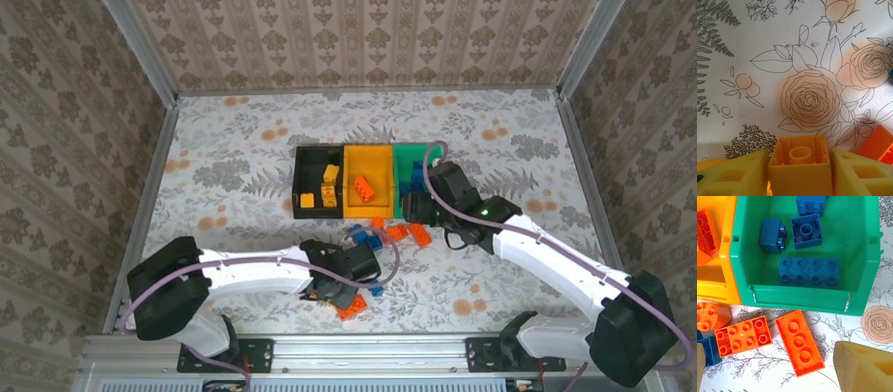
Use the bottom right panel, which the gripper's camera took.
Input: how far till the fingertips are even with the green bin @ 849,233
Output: ~14.6 cm
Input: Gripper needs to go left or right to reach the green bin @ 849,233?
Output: right
